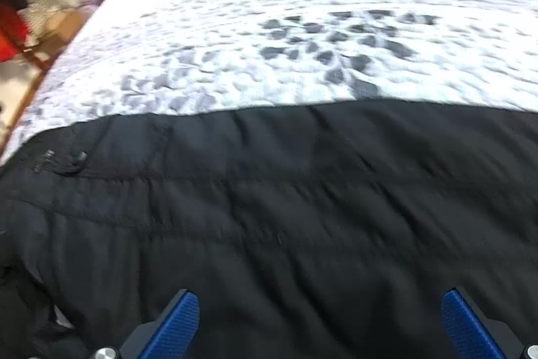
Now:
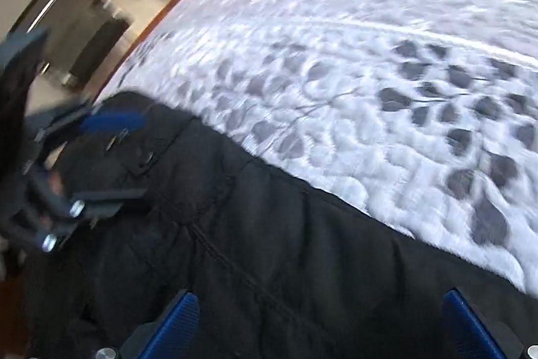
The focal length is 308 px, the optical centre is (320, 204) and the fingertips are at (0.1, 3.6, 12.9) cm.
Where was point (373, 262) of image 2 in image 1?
[296, 122]
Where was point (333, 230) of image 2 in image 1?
[260, 119]
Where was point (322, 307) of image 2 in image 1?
[275, 161]
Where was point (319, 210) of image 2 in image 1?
[246, 113]
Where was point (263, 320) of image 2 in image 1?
[230, 196]
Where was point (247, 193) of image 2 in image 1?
[184, 130]
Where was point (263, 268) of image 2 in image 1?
[217, 163]
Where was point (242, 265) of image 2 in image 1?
[199, 169]
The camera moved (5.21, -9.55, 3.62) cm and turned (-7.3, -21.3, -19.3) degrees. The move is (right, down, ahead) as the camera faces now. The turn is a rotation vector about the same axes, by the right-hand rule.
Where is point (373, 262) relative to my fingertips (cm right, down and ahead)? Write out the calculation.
Same point in image 1: (296, 122)
Lens distortion: small
With the camera's turn undone = (296, 122) rotated by (7.3, 21.3, 19.3) degrees = (452, 89)
Disparity in y = 89 - 262 = -173 px
Pixels from centre = 89 - 204 = -115 px
Depth = (focal length * move down - pixels from centre * move ahead) / disparity = (308 * (-9.55) - (-115) * 3.62) / (-173) = (-2941.4 - (-416.3)) / (-173) = -2525.1 / (-173) = 14.6 cm
Right of the camera = (x - centre x) * depth / focal length = (373 - 320) * 14.6 / 308 = 2.5 cm
Down from the camera = (y - centre y) * depth / focal length = (262 - 204) * 14.6 / 308 = 2.7 cm
From the fingertips = (right, down, depth) - fingertips = (2.5, 2.7, 14.6) - (0.1, 3.6, 12.9) = (2.4, -0.9, 1.7) cm
Between the fingers? no
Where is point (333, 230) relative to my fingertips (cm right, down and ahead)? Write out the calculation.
Same point in image 1: (260, 119)
Lens distortion: small
With the camera's turn undone = (260, 119) rotated by (7.3, 21.3, 19.3) degrees = (414, 77)
Disparity in y = 77 - 230 = -153 px
Pixels from centre = 77 - 204 = -127 px
Depth = (focal length * move down - pixels from centre * move ahead) / disparity = (308 * (-9.55) - (-127) * 3.62) / (-153) = (-2941.4 - (-459.74)) / (-153) = -2481.66 / (-153) = 16.2 cm
Right of the camera = (x - centre x) * depth / focal length = (333 - 320) * 16.2 / 308 = 0.7 cm
Down from the camera = (y - centre y) * depth / focal length = (230 - 204) * 16.2 / 308 = 1.4 cm
From the fingertips = (right, down, depth) - fingertips = (0.7, 1.4, 16.2) - (0.1, 3.6, 12.9) = (0.6, -2.2, 3.3) cm
Between the fingers? no
